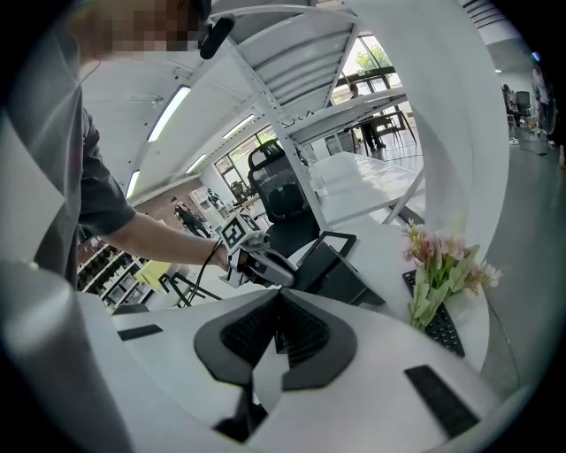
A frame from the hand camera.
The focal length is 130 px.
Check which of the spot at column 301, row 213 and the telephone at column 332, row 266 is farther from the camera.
spot at column 301, row 213
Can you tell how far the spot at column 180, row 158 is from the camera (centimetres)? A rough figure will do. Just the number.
349
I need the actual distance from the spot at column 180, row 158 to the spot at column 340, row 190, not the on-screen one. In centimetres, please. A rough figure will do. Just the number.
503
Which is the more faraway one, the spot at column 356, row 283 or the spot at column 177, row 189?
spot at column 177, row 189
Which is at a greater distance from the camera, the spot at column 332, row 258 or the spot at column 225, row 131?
spot at column 225, row 131
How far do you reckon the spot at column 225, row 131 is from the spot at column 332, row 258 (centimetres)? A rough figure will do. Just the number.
465
